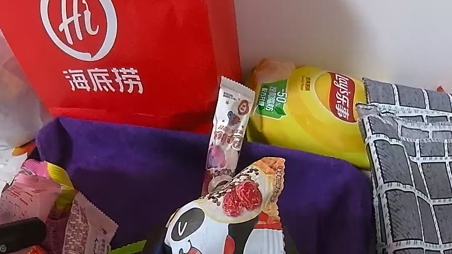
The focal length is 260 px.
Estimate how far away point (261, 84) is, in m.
0.246
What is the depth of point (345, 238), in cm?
16.8
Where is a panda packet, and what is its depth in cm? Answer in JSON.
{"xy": [225, 243], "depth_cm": 9.0}
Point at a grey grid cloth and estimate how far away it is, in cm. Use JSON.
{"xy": [420, 165], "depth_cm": 19.1}
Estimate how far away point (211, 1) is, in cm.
14.6
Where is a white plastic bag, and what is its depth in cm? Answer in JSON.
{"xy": [9, 115], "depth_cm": 25.3}
